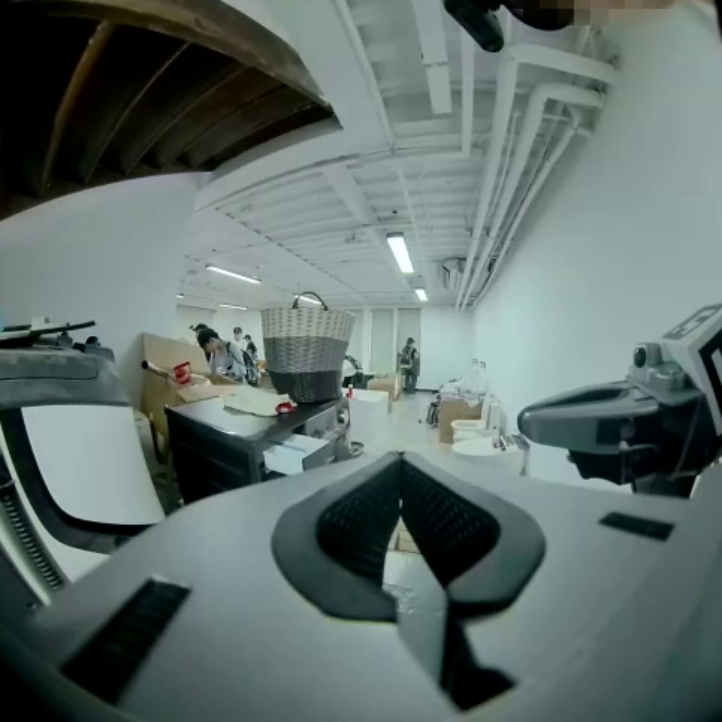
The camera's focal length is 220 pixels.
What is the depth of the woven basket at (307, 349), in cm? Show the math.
Physical size ≈ 35.2 cm
Opposite edges: (265, 353), (344, 353)
Size in the image = 344 - 265 = 79 px
Distance from the camera = focal length × physical size / size in the image = 220 × 35.2 / 79 = 98.0 cm
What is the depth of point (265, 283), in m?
4.510
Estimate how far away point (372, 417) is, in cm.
311.3
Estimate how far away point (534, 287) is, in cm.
180.0
